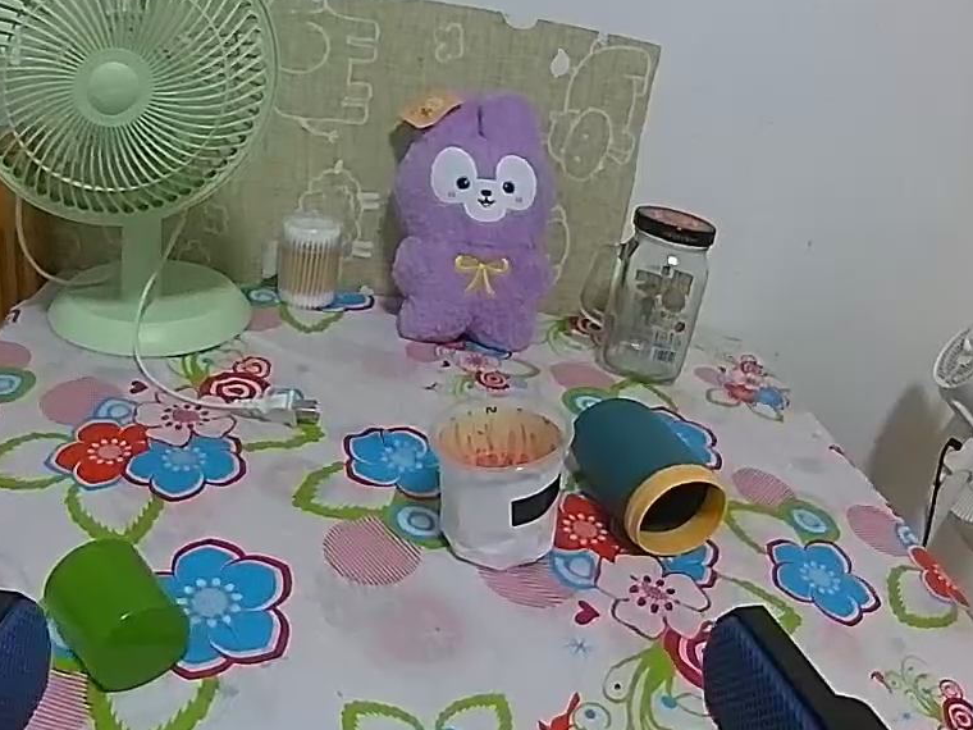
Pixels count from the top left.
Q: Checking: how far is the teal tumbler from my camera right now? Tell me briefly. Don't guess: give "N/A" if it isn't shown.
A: The camera is separated from the teal tumbler by 43.5 centimetres.
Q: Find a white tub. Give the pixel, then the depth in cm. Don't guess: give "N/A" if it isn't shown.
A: 496,487, 39.3 centimetres
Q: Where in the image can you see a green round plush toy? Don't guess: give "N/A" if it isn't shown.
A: N/A
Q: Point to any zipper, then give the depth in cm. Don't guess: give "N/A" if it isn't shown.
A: N/A
